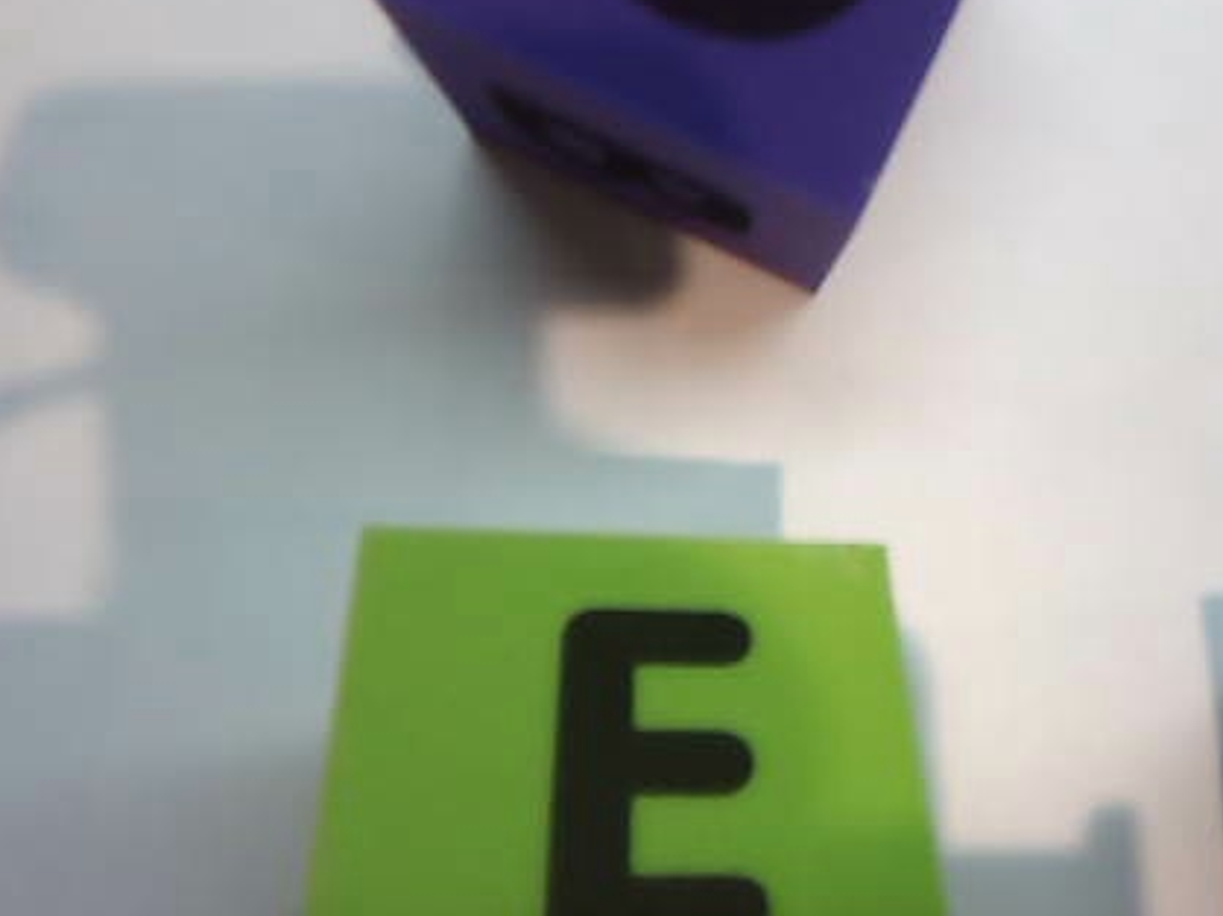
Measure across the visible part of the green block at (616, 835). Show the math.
Real span ≈ 4.4 cm
Edge pixels: (320, 835), (931, 835)
Span in the image = 931 - 320 = 611 px
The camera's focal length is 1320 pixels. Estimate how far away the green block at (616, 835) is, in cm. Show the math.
Distance from the camera = focal length · real span / span in the image = 1320 · 4.4 / 611 = 9.5 cm
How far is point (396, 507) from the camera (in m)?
0.17
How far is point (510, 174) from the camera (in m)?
0.17
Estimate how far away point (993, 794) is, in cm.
17.4
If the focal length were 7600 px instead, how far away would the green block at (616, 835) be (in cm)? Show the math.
Distance from the camera = focal length · real span / span in the image = 7600 · 4.4 / 611 = 54.7 cm
